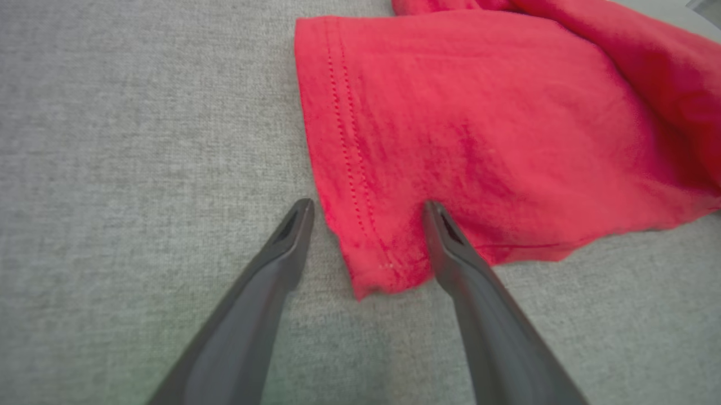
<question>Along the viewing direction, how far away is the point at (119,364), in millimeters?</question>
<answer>70 millimeters.</answer>
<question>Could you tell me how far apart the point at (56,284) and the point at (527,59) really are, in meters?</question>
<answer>0.182 meters.</answer>
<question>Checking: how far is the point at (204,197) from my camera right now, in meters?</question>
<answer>0.090 meters.</answer>
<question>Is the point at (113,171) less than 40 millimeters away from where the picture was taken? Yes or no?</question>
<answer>No.</answer>
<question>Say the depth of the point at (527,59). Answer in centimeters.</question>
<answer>11.5 centimeters.</answer>
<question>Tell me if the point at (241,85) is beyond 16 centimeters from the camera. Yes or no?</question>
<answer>No.</answer>
